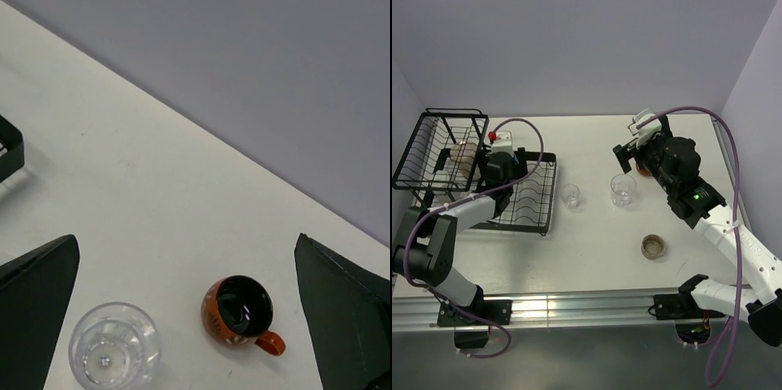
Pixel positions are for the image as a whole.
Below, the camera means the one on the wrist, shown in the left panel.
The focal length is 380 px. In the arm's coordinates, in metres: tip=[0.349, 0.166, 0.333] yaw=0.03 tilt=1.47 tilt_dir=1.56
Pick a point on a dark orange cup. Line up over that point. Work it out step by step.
Dark orange cup: pixel (238, 313)
Going straight down, the gripper lands at: (101, 374)
Offset right in the picture ≈ 0.157 m
Offset up in the picture ≈ 0.076 m
Picture right, in the arm's axes = (cos(yaw), sin(yaw)) = (cos(0.03), sin(0.03)) = (1.000, 0.030)
Picture up, in the arm's axes = (-sin(yaw), cos(yaw)) = (-0.030, 1.000)
Move = offset right × picture right + offset up × picture up = 0.157 × (1.000, 0.030) + 0.076 × (-0.030, 1.000) = (0.155, 0.081) m
Goal = tip + move = (0.349, 0.166) + (0.155, 0.081) = (0.504, 0.247) m
Distance to move = √(0.155² + 0.081²) = 0.175 m
Lined up to begin with (within 0.02 m)? 0.175 ≥ 0.02, so no
